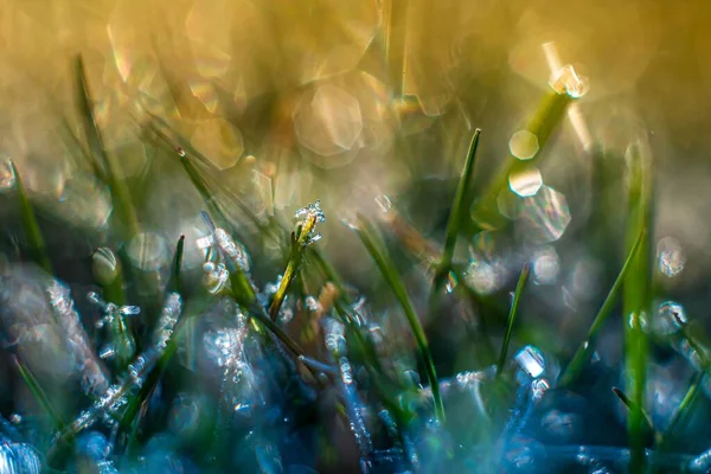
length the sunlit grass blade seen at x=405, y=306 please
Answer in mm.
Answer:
24
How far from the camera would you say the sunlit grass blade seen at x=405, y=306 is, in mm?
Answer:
129
